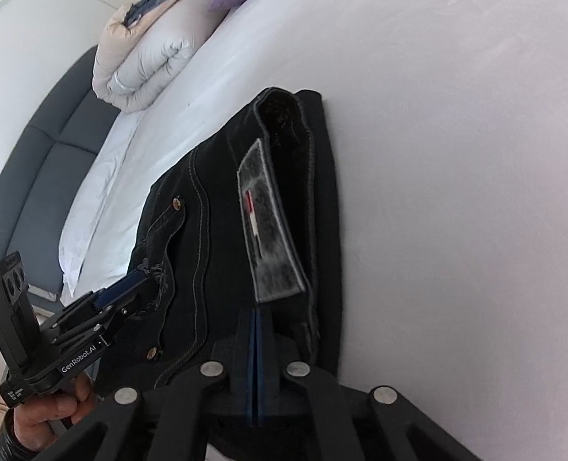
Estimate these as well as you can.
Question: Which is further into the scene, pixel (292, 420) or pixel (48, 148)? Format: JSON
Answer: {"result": "pixel (48, 148)"}

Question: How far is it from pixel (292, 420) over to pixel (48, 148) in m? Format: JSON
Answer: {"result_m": 1.97}

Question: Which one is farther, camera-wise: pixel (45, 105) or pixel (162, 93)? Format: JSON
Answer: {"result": "pixel (45, 105)"}

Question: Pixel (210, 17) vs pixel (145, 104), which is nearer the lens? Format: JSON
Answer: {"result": "pixel (210, 17)"}

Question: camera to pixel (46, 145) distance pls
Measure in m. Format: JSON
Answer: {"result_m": 1.25}

